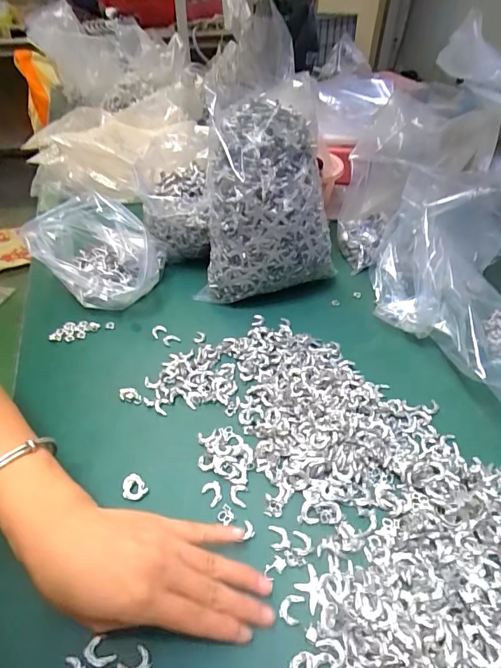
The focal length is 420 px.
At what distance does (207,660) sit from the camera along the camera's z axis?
26.3cm

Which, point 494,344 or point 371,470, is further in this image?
point 494,344

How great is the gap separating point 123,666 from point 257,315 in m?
0.361

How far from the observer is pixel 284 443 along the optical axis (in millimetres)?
376

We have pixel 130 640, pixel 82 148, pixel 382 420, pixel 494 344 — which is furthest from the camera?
pixel 82 148

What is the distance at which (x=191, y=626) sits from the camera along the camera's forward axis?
25.5 centimetres

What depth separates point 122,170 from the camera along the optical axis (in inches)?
28.74

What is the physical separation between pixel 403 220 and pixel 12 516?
50.8cm

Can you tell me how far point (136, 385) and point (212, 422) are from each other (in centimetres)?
9.5

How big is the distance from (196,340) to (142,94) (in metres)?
0.865

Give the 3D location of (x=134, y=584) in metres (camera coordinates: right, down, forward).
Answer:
(-0.068, 0.147, 0.245)

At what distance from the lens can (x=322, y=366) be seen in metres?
0.453

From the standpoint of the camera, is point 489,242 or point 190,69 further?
point 190,69

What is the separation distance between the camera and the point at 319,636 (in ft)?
0.890

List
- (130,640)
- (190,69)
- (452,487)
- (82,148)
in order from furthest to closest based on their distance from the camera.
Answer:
1. (190,69)
2. (82,148)
3. (452,487)
4. (130,640)

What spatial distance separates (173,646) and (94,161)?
0.711 meters

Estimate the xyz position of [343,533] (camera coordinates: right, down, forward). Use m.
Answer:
(0.072, 0.154, 0.321)

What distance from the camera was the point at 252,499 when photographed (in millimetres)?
344

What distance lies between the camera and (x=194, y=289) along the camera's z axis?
0.567 metres

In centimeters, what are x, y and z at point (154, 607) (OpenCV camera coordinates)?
(-5.7, 16.2, 24.6)

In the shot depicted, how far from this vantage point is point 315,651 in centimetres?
26.6

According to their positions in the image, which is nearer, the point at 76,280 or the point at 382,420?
the point at 382,420
